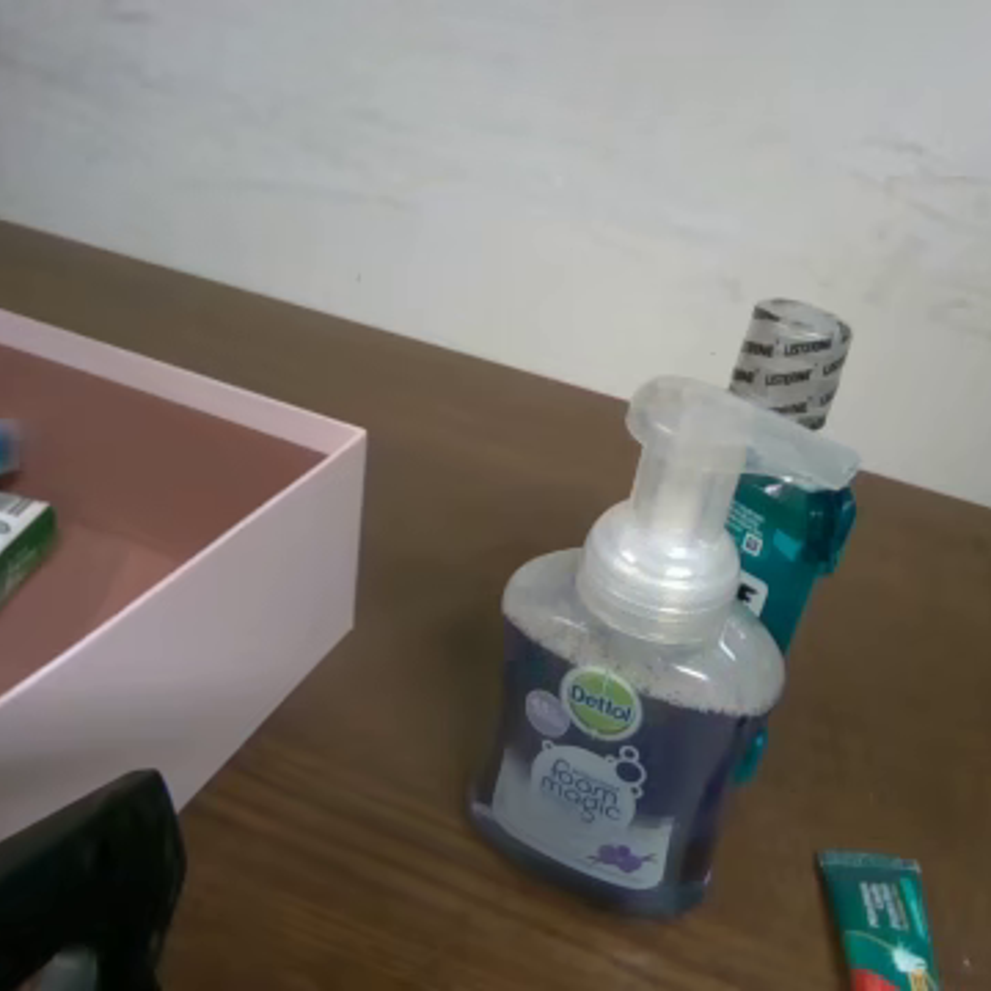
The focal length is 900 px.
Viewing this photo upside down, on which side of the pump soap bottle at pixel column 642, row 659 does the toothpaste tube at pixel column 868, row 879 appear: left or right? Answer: left
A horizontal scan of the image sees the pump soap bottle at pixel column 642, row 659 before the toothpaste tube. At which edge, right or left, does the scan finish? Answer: right
